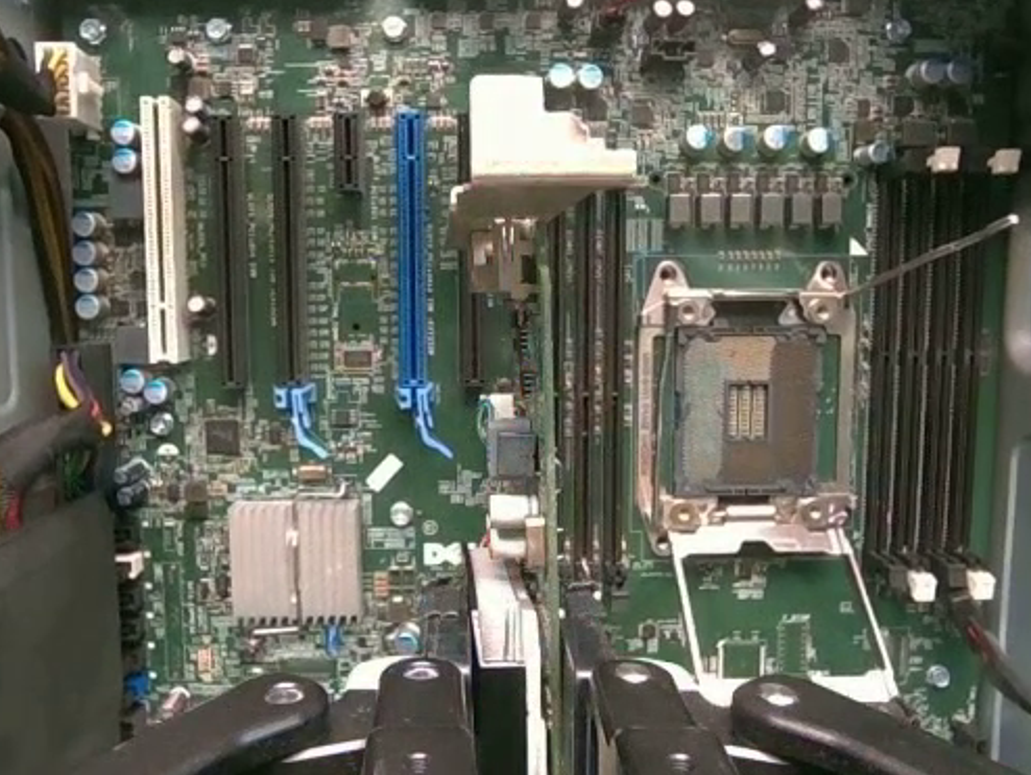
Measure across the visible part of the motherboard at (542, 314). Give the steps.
Actual span ≈ 31.6 cm
Edges: (81, 300), (995, 328)
Span in pixels = √((995 - 81)² + (328 - 300)²) = 914 px
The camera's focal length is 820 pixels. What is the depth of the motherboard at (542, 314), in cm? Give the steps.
Distance = focal length · actual span / span in pixels = 820 · 31.6 / 914 = 28.4 cm
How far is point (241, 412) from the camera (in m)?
0.28
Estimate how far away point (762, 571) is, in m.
0.29
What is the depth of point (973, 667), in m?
0.30
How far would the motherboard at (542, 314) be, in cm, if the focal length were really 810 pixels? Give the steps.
Distance = focal length · actual span / span in pixels = 810 · 31.6 / 914 = 28.0 cm
